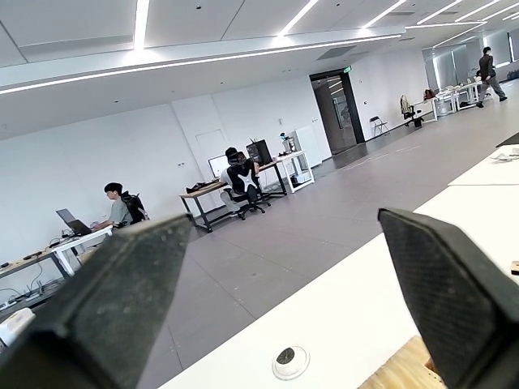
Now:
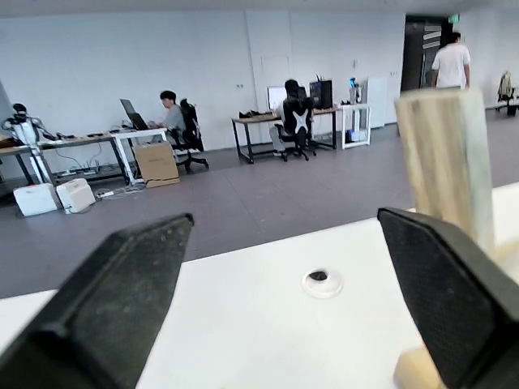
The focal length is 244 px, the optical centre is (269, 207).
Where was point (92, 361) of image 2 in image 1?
on the gripper
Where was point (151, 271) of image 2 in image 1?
on the gripper
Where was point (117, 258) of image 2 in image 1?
on the gripper
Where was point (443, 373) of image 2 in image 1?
on the gripper
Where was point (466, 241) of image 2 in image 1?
on the gripper
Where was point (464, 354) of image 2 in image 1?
on the gripper
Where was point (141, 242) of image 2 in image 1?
on the gripper
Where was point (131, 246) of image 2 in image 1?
on the gripper
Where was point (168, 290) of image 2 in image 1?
on the gripper
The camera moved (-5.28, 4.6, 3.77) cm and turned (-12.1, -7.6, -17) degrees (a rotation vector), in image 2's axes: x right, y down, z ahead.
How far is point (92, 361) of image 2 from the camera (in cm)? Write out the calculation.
Same point in image 1: it moves with the camera, so can't triangulate
Estimated depth ≈ 5.0 cm
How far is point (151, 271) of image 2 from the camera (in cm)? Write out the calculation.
Same point in image 1: it moves with the camera, so can't triangulate
Estimated depth ≈ 7.0 cm
